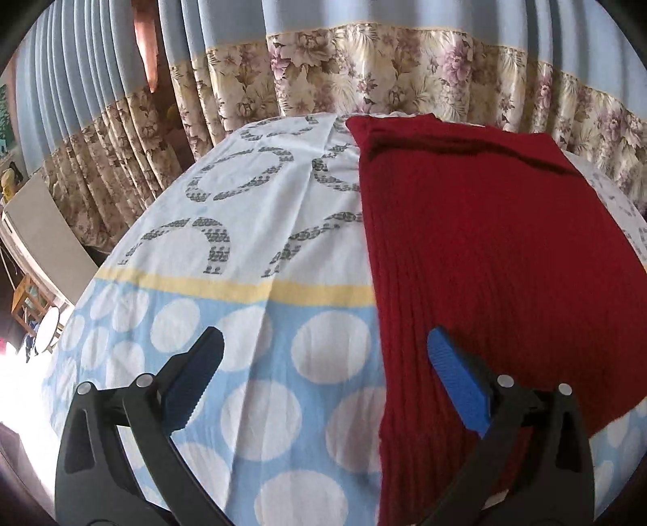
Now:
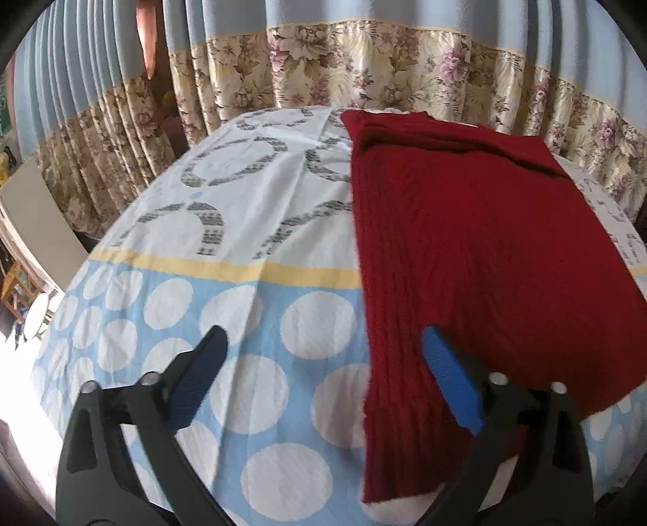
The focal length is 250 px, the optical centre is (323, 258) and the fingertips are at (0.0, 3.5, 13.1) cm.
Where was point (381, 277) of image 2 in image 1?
[395, 294]
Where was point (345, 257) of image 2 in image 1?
[358, 273]
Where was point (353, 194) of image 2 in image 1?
[363, 204]
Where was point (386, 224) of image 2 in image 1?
[399, 235]
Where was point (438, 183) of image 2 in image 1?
[450, 189]
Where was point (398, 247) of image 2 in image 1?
[412, 261]
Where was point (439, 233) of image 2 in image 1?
[454, 242]
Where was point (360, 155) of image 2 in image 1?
[368, 162]
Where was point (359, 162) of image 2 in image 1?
[367, 169]
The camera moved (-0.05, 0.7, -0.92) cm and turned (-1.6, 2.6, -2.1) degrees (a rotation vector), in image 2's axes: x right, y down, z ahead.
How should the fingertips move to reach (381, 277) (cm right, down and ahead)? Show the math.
In image 1: (395, 294)
Lens distortion: small
With the camera's turn undone = (395, 294) rotated by (1.6, -2.6, 2.1) degrees = (381, 289)
Shift in y = 289 - 277 = 12 px
Pixels from centre = 289 - 258 = 31 px
Depth = (focal length × move down - pixels from centre × move ahead) / shift = (250 × 0.7 - 31 × (-0.92)) / 12 = (175 - (-28.52)) / 12 = 203.52 / 12 = 17.0 cm
Right of the camera = (x - centre x) × depth / focal length = (381 - 323) × 17.0 / 250 = 3.9 cm
Down from the camera = (y - centre y) × depth / focal length = (277 - 258) × 17.0 / 250 = 1.3 cm
From the fingertips = (right, down, depth) - fingertips = (3.9, 1.3, 17.0) - (0.0, 3.5, 13.1) = (3.9, -2.2, 3.9) cm
Between the fingers? no
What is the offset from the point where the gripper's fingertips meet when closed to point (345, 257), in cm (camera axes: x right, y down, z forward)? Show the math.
In image 1: (358, 273)
Lens distortion: small
With the camera's turn undone = (358, 273) rotated by (1.6, -2.6, 2.1) degrees = (346, 267)
Shift in y = 267 - 257 = 10 px
Pixels from centre = 267 - 258 = 9 px
Depth = (focal length × move down - pixels from centre × move ahead) / shift = (250 × 0.7 - 9 × (-0.92)) / 10 = (175 - (-8.28)) / 10 = 183.28 / 10 = 18.3 cm
Right of the camera = (x - centre x) × depth / focal length = (345 - 323) × 18.3 / 250 = 1.6 cm
Down from the camera = (y - centre y) × depth / focal length = (257 - 258) × 18.3 / 250 = -0.1 cm
From the fingertips = (right, down, depth) - fingertips = (1.6, -0.1, 18.3) - (0.0, 3.5, 13.1) = (1.6, -3.6, 5.2) cm
Between the fingers? no
